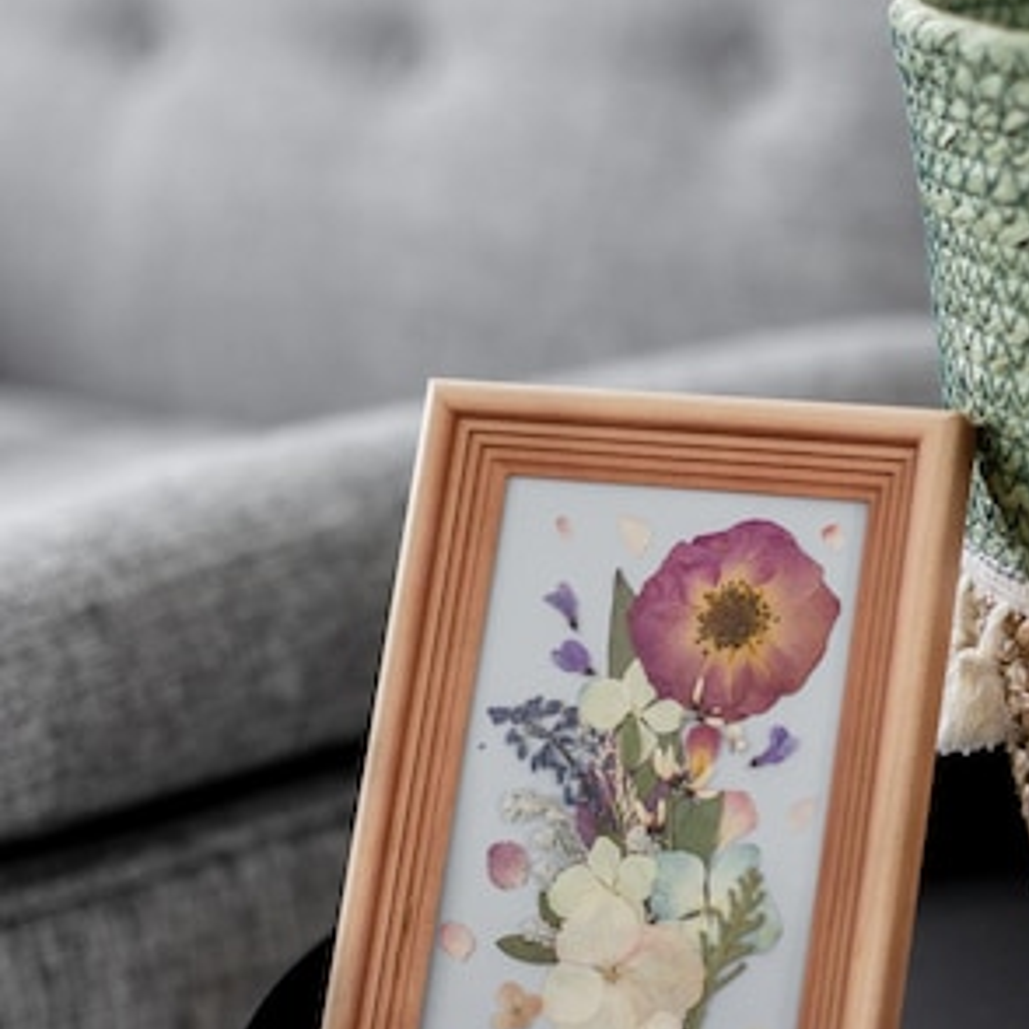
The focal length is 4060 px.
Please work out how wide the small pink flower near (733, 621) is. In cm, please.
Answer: 4.8 cm
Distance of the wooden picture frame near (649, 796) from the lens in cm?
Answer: 97.1 cm
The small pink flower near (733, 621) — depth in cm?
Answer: 97.3 cm
